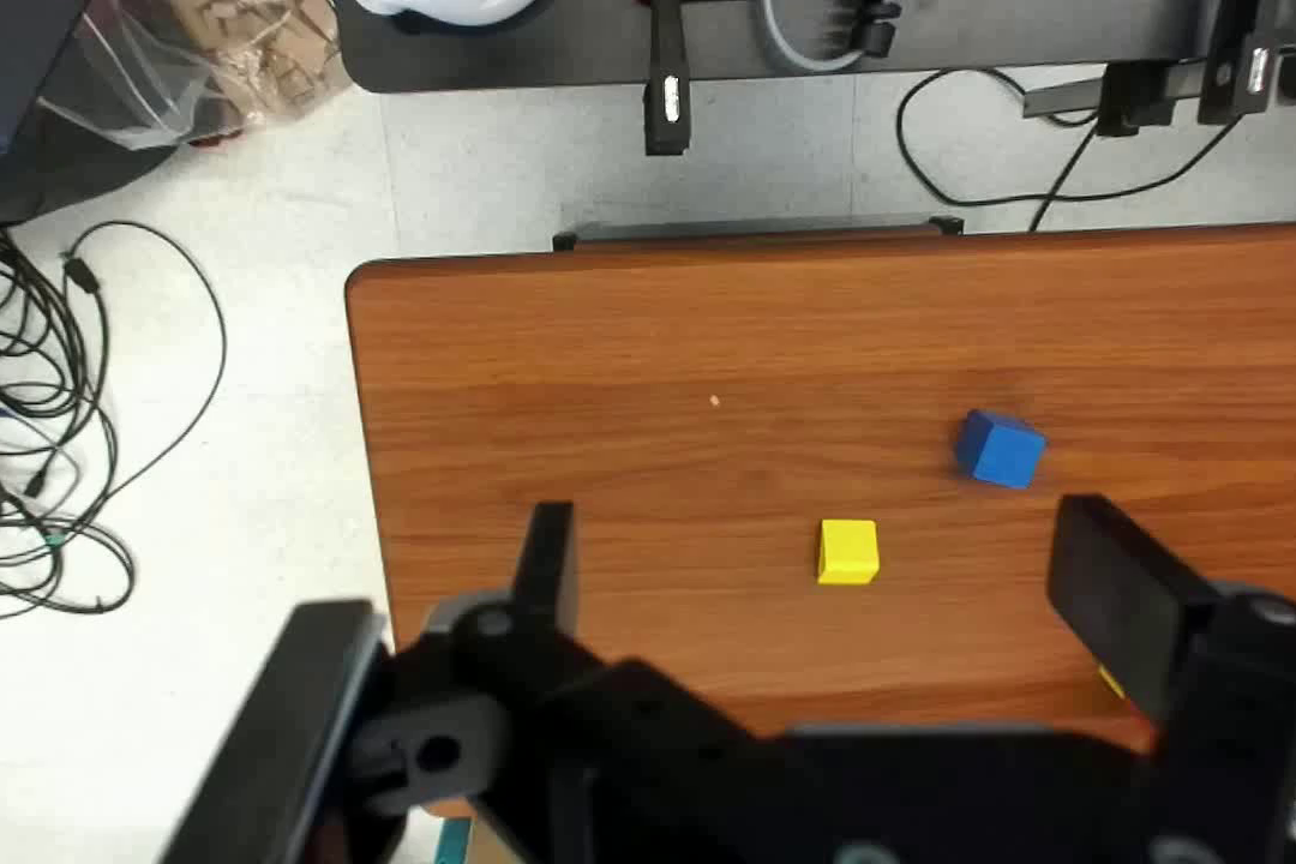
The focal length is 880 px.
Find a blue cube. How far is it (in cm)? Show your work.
Position in the image: (1002, 445)
Endpoints: (960, 437), (1036, 462)
Apparent span = √((1036 − 960)² + (462 − 437)²) = 80 px
True span ≈ 4.0 cm
Depth = focal length × true span / apparent span = 880 × 4.0 / 80 = 44.0 cm
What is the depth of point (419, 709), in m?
0.110
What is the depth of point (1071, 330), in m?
0.469
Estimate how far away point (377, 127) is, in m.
1.156
